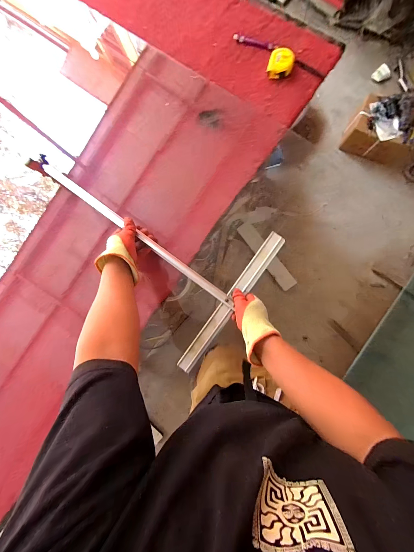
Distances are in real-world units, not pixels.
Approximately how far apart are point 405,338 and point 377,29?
221.8 centimetres

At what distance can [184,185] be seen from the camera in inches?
98.40

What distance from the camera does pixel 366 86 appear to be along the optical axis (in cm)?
155.9

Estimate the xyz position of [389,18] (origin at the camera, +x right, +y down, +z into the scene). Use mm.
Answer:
(1249, -1758, 1401)

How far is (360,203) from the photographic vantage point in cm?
139.4

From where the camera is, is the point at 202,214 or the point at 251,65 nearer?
the point at 251,65

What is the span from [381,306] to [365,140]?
1.044 meters

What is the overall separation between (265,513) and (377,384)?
2161 millimetres

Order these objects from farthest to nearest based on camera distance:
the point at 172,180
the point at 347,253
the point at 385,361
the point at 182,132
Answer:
the point at 172,180
the point at 182,132
the point at 385,361
the point at 347,253

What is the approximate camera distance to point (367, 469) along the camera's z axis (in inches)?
10.62

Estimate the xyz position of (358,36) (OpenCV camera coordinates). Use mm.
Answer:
(1147, -1812, 1553)

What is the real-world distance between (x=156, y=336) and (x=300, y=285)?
3.315ft

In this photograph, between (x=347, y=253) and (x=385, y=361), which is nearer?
(x=347, y=253)

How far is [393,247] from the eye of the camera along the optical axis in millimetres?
1359

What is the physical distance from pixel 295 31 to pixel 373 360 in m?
2.064

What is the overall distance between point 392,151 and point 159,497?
6.394 feet

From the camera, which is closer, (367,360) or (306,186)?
(306,186)

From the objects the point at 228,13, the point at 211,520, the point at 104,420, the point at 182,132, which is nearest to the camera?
the point at 211,520

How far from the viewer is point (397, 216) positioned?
1.381 meters

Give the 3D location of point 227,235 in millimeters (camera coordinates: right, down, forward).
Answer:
(139, -275, 1393)

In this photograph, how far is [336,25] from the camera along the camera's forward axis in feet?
4.991

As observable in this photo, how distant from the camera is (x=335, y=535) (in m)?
0.181

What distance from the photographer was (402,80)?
4.670 ft
